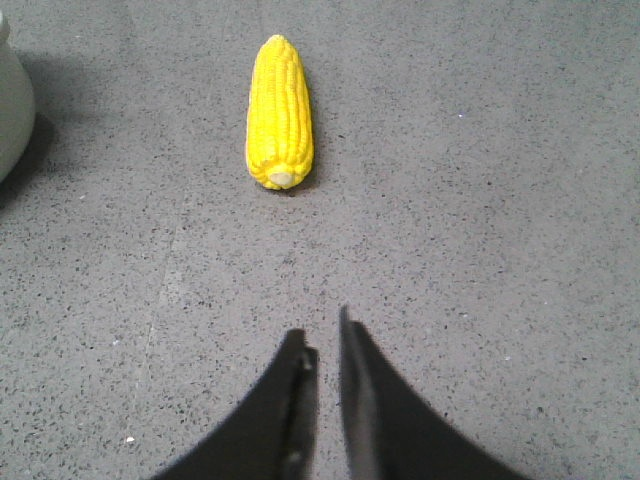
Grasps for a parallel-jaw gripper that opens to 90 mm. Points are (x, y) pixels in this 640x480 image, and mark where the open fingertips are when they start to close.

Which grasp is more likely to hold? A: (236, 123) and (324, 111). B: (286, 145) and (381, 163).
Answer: A

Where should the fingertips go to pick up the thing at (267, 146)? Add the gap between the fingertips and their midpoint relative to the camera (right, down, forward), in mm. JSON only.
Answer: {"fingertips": [[241, 116], [321, 113]], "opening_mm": 68, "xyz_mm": [-30, -97, 421]}

